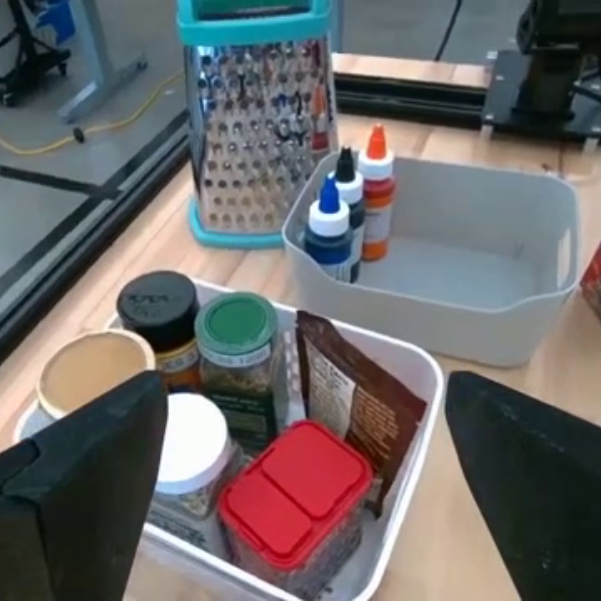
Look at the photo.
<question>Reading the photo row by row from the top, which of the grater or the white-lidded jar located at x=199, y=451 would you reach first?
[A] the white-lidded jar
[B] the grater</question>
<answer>B</answer>
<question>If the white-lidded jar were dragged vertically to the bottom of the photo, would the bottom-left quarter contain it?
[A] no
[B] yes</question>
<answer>B</answer>
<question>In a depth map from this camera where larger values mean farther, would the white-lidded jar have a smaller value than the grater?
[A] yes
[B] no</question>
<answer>A</answer>
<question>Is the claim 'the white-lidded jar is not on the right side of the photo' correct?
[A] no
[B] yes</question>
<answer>B</answer>
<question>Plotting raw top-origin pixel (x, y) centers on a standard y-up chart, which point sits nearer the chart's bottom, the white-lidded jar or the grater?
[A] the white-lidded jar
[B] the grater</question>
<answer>B</answer>
